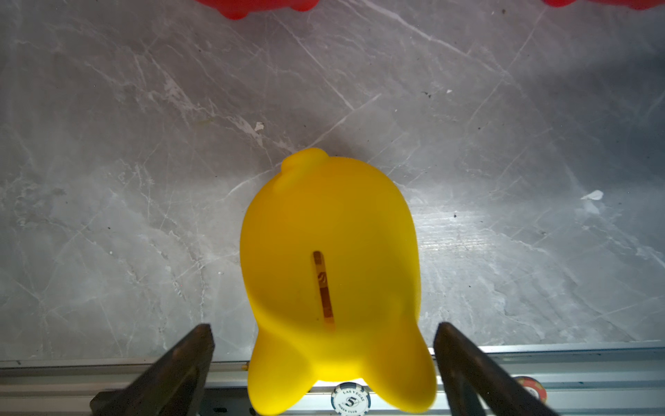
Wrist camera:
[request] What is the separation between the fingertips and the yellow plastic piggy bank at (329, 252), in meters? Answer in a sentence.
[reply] The yellow plastic piggy bank at (329, 252) lies roughly 0.032 m from the fingertips.
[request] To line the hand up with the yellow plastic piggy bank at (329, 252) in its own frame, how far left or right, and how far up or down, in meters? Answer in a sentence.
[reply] The alignment correction needed for the yellow plastic piggy bank at (329, 252) in the gripper's frame is 0.001 m to the right and 0.029 m up.
